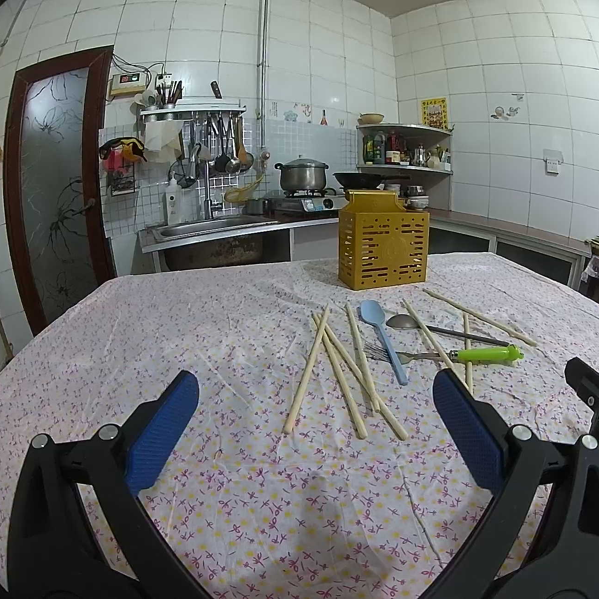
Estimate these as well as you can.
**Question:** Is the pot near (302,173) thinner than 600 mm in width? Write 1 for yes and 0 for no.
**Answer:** 1

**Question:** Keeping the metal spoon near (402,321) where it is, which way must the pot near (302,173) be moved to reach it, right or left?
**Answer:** Right

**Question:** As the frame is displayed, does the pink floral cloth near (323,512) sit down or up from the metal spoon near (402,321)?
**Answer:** Down

